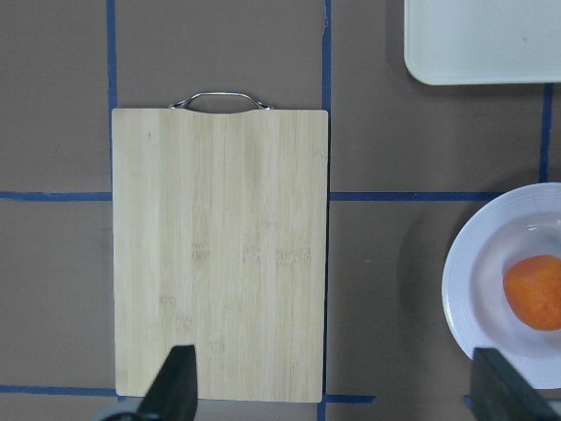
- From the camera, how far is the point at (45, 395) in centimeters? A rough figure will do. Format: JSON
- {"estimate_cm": 55}
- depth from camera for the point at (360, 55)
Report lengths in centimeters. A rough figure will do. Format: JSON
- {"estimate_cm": 50}
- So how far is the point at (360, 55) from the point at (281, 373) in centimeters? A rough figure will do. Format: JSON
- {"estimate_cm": 37}
